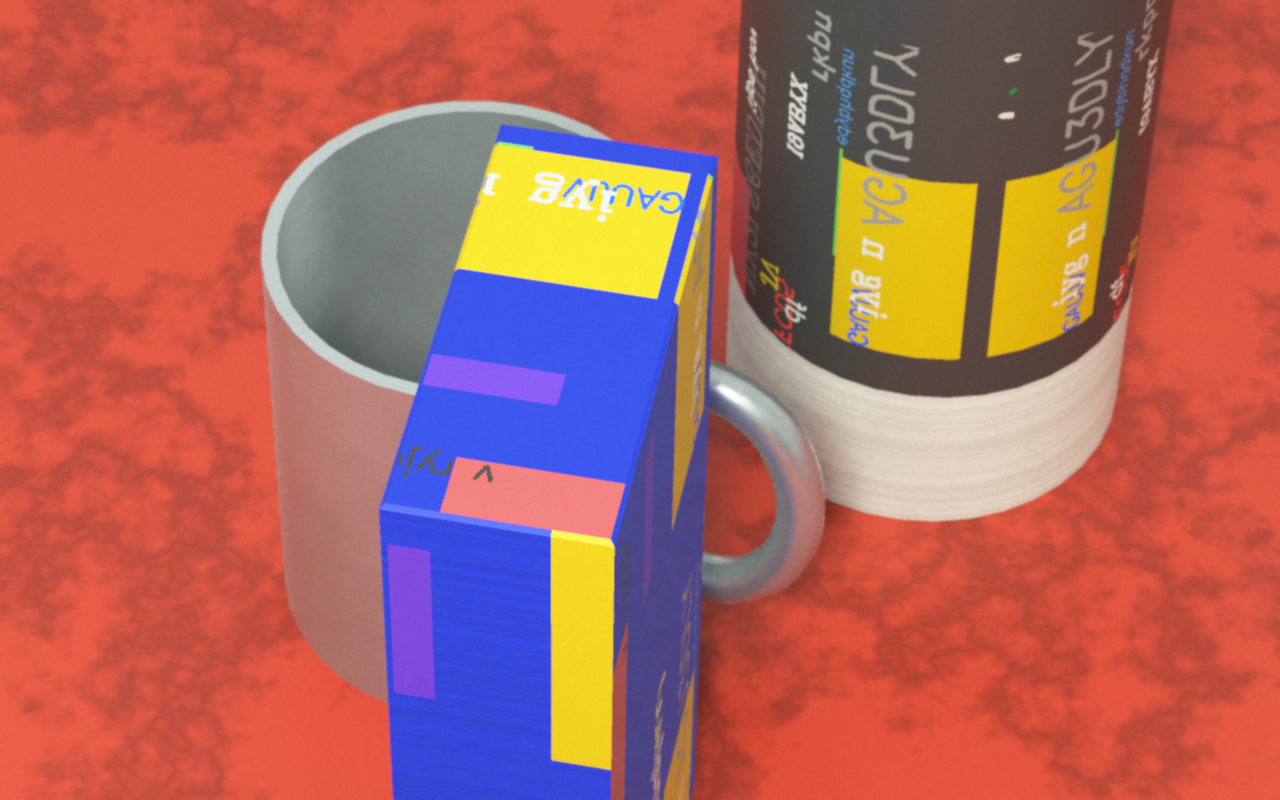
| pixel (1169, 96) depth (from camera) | 1021 mm |
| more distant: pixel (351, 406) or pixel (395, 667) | pixel (351, 406) |
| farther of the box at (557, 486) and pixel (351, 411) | pixel (351, 411) |
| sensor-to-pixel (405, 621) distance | 709 mm |
